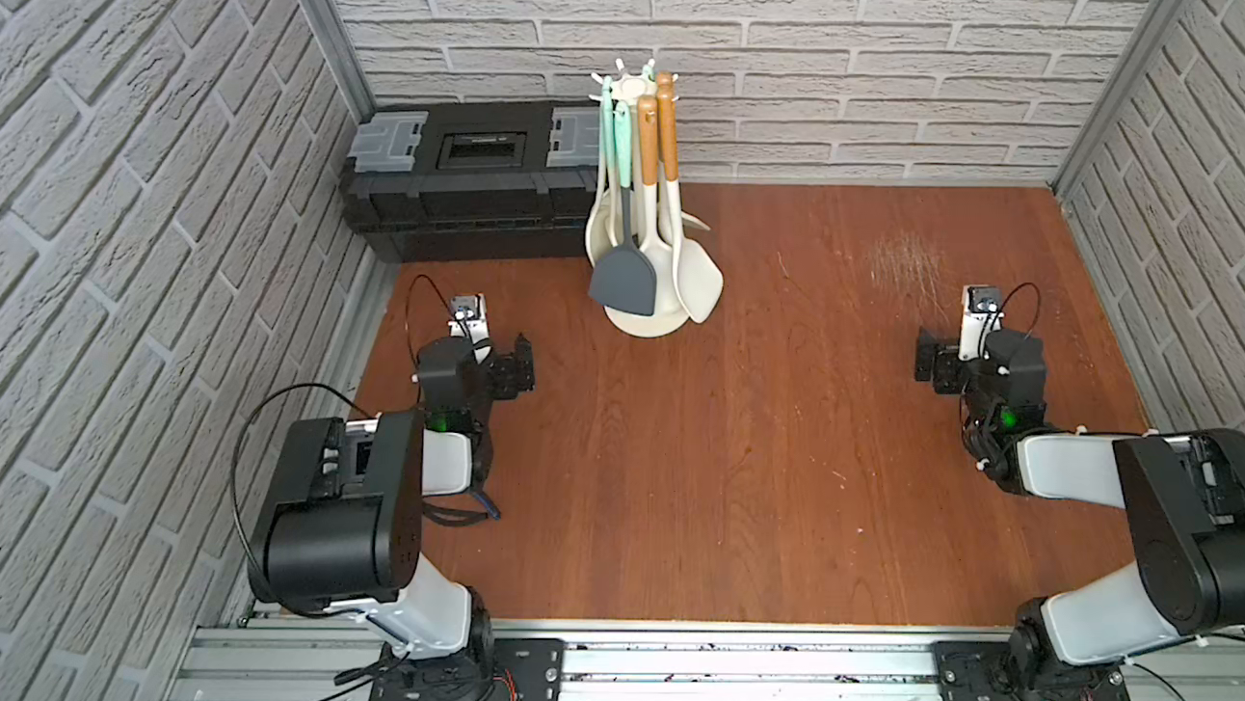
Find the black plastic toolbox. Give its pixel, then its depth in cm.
(420, 182), 98.5 cm
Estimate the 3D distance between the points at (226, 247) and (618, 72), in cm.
50.0
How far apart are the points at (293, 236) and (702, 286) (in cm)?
56.3
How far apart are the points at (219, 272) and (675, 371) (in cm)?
57.2
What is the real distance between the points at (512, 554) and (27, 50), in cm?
67.5
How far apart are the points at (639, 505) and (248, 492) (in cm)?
48.5
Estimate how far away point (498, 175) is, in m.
0.997
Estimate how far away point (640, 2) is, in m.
1.005
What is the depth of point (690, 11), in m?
1.021
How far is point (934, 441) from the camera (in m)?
0.933
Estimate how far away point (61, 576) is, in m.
0.609
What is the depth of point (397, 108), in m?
1.138
